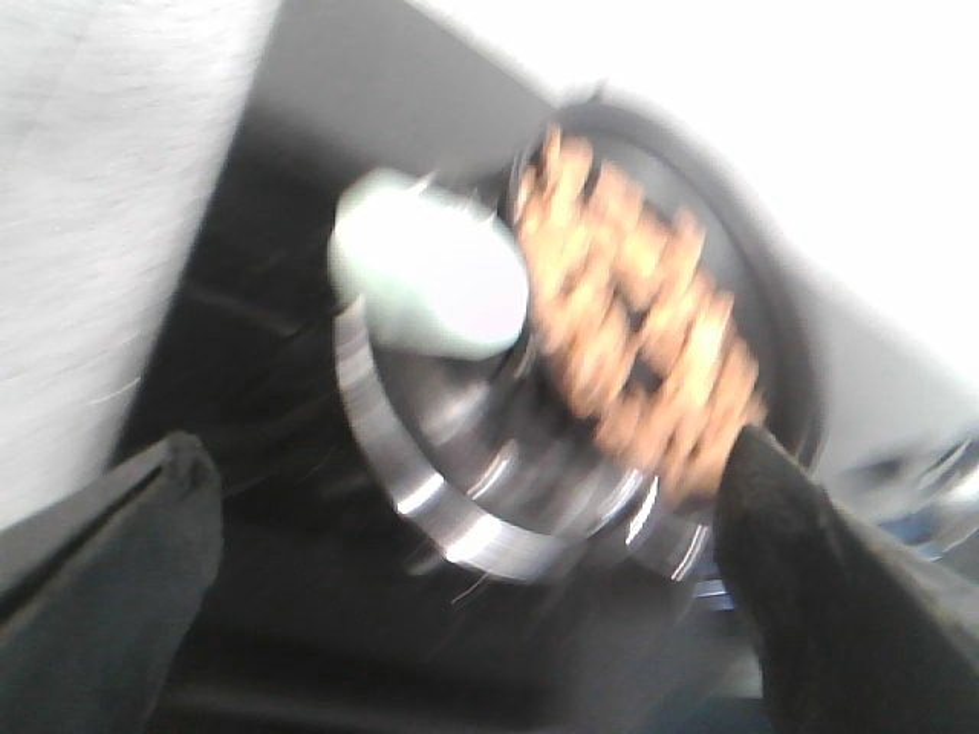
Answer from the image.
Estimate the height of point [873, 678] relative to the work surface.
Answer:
about 19.9cm
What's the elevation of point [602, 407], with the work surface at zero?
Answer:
about 6.7cm
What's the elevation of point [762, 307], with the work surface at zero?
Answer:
about 8.2cm
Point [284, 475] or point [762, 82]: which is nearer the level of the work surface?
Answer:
point [284, 475]
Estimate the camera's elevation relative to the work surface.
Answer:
about 23.9cm
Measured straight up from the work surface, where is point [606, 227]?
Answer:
about 6.9cm
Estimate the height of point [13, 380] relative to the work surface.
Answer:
about 0.0cm
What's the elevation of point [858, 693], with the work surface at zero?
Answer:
about 19.7cm
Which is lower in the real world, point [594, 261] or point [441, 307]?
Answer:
point [594, 261]
